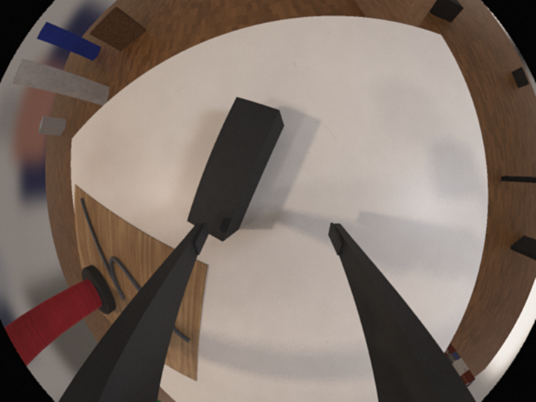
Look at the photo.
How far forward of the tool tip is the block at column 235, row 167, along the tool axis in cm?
1.7
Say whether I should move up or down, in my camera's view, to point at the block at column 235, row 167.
up
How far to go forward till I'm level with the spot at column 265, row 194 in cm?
3.8
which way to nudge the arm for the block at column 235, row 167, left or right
left
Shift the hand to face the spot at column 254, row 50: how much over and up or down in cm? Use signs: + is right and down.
-1.2, -12.1
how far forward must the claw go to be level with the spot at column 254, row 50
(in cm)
8.0
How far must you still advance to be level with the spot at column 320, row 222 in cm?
2.5
